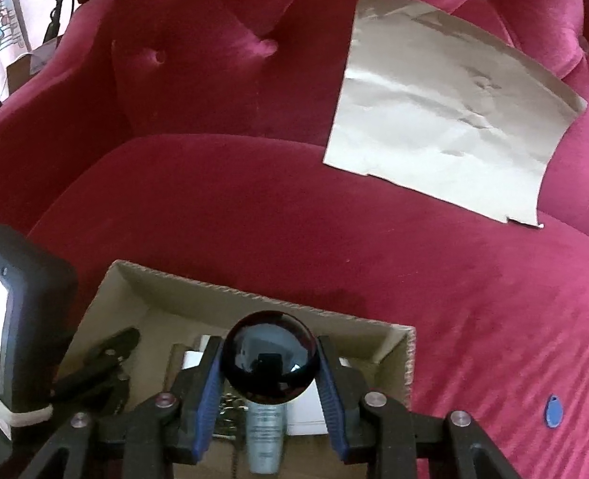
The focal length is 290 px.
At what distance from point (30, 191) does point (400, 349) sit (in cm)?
49.6

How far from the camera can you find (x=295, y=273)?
0.838 ft

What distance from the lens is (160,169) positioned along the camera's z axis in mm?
362

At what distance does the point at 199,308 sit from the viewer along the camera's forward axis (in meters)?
0.20

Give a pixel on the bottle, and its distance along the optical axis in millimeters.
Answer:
[267,443], 151 millimeters

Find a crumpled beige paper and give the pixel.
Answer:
(442, 115)

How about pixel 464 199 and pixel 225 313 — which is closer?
pixel 225 313

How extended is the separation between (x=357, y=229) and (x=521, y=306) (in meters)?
0.20

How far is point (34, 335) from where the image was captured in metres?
0.07

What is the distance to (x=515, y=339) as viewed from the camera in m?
0.21

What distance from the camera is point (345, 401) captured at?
7.5 centimetres

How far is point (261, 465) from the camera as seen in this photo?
5.60 inches

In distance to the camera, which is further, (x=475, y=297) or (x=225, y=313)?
(x=475, y=297)

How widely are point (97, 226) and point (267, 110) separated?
0.28 meters

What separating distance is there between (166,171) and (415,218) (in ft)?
1.03

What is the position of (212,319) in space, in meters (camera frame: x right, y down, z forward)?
(-0.063, 0.061, 0.210)

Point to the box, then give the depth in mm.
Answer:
(399, 353), 160 mm

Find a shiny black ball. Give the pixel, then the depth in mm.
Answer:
(271, 357), 95 mm

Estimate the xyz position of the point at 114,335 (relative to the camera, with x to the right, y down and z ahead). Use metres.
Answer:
(-0.141, 0.073, 0.188)

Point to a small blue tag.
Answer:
[553,412]

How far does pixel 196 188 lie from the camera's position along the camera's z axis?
1.083 feet

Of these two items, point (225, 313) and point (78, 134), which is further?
point (78, 134)
